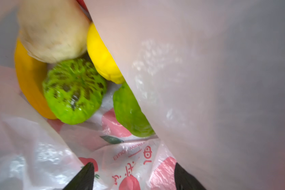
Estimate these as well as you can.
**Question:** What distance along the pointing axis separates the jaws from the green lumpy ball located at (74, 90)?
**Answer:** 5.1 cm more.

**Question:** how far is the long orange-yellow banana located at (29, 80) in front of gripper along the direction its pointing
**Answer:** Estimated 9.1 cm.

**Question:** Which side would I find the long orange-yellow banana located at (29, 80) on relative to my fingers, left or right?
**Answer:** Left, no doubt.

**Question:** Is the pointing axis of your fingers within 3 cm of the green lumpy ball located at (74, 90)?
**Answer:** no

